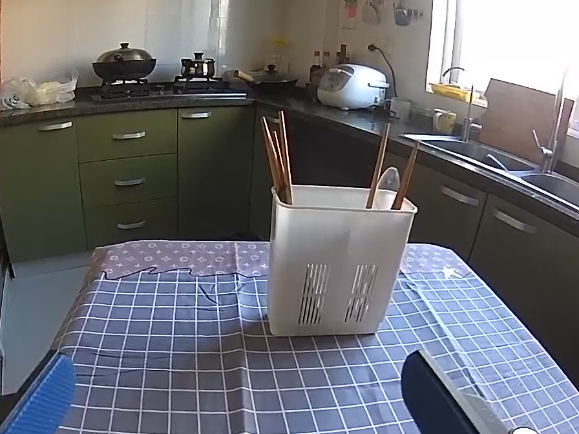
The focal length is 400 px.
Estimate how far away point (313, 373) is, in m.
0.39
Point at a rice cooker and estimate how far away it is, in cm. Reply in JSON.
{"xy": [349, 85], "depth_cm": 161.4}
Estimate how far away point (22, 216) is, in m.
1.65
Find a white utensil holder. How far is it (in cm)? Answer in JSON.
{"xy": [335, 254], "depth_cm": 38.5}
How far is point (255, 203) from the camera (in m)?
2.09
